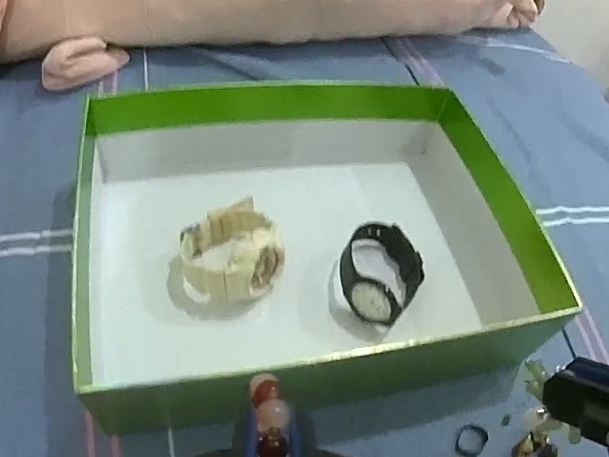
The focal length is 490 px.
### Any idea how wide the cream watch seen at (257, 255) is (m)?
0.062m

### If you measured from the camera, would the black watch seen at (372, 301) or the green-rimmed box be closer?
the black watch

### Where along the depth axis is the cream watch seen at (257, 255), counting from the camera (m)?
0.277m

